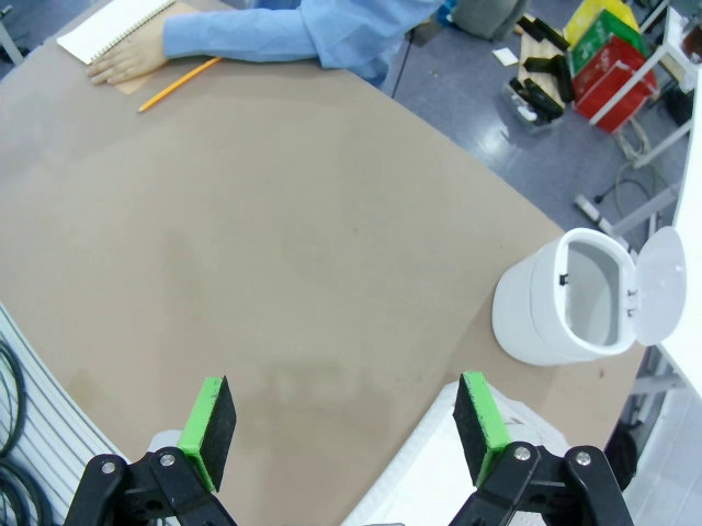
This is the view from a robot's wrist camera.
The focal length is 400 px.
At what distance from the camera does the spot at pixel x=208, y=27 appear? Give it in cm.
47.8 cm
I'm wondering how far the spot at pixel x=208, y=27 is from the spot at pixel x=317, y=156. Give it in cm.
26.2 cm
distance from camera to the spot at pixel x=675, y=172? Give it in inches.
75.3 in
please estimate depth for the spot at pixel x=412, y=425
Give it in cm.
43.3 cm
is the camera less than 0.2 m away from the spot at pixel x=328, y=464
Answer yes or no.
no
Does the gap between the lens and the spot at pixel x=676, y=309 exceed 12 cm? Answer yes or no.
yes
